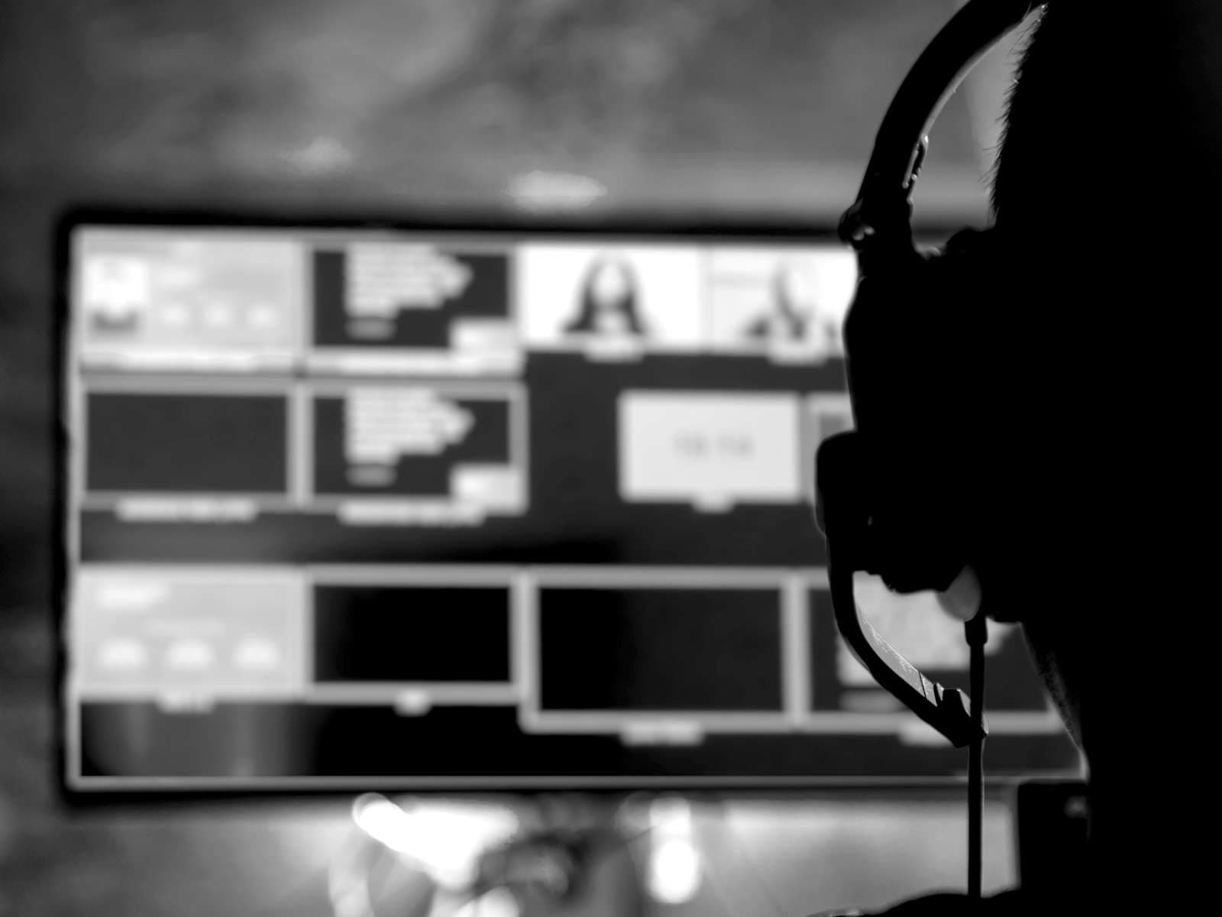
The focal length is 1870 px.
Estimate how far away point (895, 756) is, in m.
0.849
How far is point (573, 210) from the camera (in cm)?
85.6
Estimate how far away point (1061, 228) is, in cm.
51.9
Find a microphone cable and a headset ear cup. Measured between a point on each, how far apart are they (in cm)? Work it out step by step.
Microphone cable: at (975, 751), depth ~ 59.5 cm
Headset ear cup: at (920, 406), depth ~ 56.2 cm
Difference in the image plane ~ 11.1 cm
Depth difference = 59.5 - 56.2 = 3.3 cm
Distance = sqrt(difference in the image plane**2 + depth difference**2) = sqrt(11.1**2 + 3.3**2) = 11.6 cm
